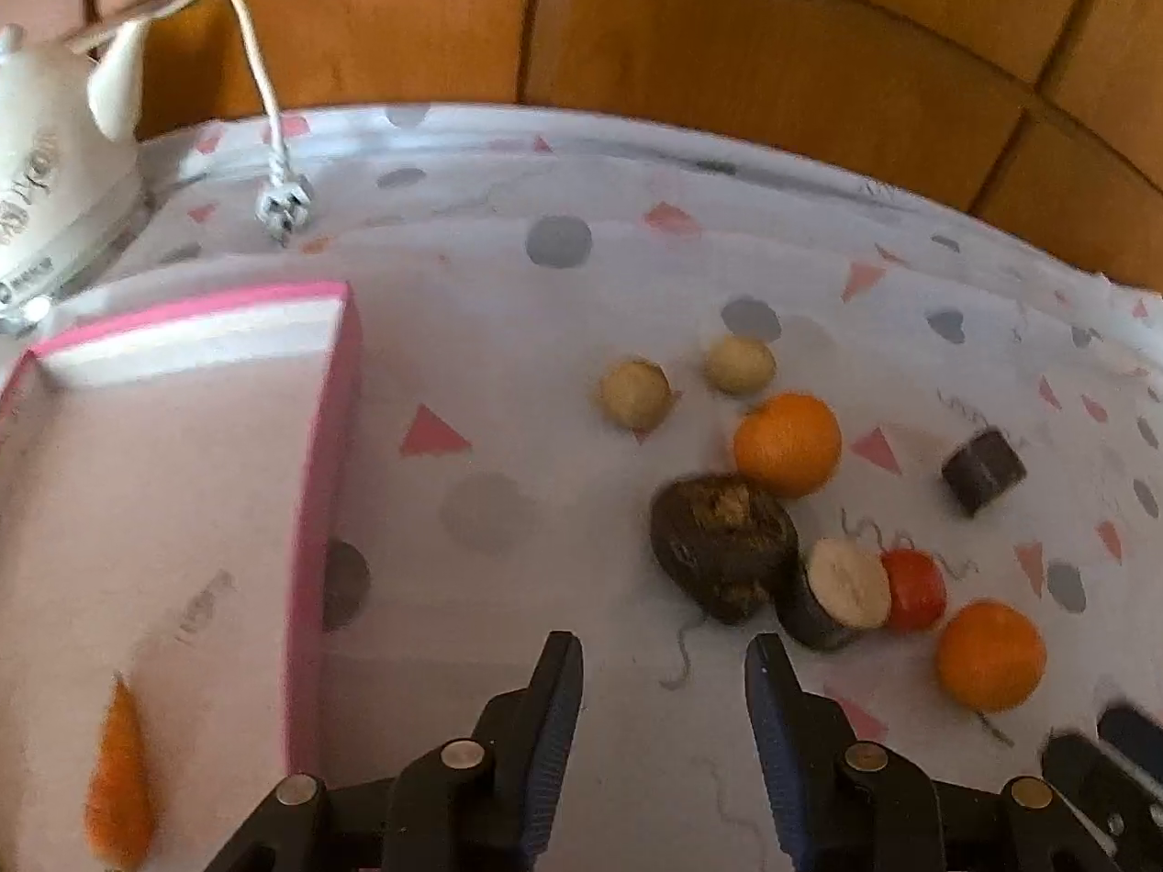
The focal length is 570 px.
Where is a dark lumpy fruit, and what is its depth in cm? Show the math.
Location: (723, 536)
Endpoints: (667, 486), (775, 587)
Apparent size = sqrt((775 - 667)^2 + (587 - 486)^2) = 148 px
Real size ≈ 4.4 cm
Distance from the camera = focal length * real size / apparent size = 570 * 4.4 / 148 = 16.9 cm
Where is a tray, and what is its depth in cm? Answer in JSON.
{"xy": [188, 531], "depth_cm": 13.4}
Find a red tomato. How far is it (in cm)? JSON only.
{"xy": [918, 589], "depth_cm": 17.0}
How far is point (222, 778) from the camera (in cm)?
10.1
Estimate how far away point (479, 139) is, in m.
0.30
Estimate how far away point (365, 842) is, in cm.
6.1
